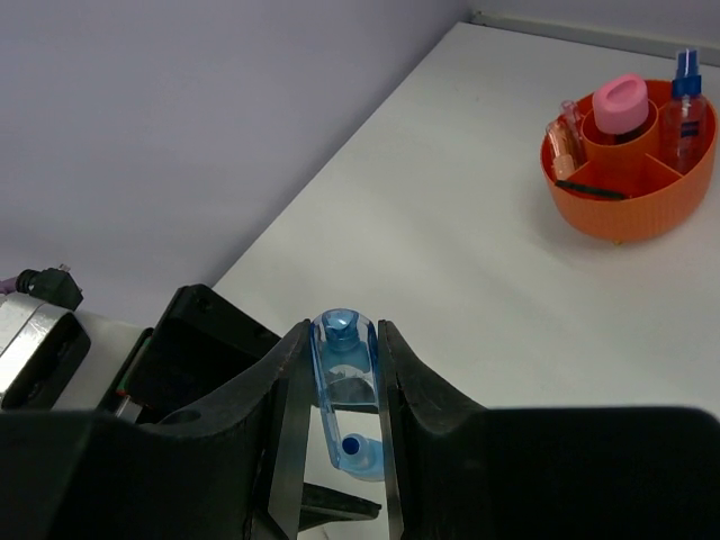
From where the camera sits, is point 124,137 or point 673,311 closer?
point 673,311

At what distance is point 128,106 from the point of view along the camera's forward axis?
24.84 inches

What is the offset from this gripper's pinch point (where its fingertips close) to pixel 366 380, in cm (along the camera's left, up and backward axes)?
(-0.7, -1.8, -0.5)

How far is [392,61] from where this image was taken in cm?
80.0

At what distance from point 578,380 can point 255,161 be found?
0.602 m

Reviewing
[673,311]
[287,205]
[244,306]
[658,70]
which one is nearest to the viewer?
[673,311]

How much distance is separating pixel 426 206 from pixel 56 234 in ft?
1.838

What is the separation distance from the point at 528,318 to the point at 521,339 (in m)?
0.024

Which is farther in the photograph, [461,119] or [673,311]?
[461,119]

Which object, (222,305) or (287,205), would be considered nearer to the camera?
(222,305)

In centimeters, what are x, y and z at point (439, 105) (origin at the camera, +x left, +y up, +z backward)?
(-12.7, 27.8, -73.2)

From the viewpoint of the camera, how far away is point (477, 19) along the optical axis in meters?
0.806

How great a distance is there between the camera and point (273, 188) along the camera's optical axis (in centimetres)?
81.5

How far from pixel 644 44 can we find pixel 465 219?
1.080ft

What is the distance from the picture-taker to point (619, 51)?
593mm

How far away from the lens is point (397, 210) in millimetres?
665

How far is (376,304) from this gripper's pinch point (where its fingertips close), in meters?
0.456

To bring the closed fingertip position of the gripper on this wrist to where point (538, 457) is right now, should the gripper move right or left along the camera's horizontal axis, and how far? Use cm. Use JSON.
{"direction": "right", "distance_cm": 1.8}

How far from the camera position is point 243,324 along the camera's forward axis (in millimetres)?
230

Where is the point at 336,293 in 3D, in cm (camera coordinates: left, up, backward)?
(3.7, -2.9, -65.3)

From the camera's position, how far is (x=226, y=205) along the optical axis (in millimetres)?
786

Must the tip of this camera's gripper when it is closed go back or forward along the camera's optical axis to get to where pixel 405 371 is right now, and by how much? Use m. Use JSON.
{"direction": "back", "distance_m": 0.052}

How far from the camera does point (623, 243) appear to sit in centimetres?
46.8

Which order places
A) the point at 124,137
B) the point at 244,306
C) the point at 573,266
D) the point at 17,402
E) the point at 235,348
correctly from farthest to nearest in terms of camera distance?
1. the point at 244,306
2. the point at 124,137
3. the point at 573,266
4. the point at 235,348
5. the point at 17,402

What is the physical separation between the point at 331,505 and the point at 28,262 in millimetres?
693

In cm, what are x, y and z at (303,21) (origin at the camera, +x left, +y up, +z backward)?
(9.2, 39.4, -69.0)

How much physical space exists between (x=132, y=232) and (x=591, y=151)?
67.2 cm
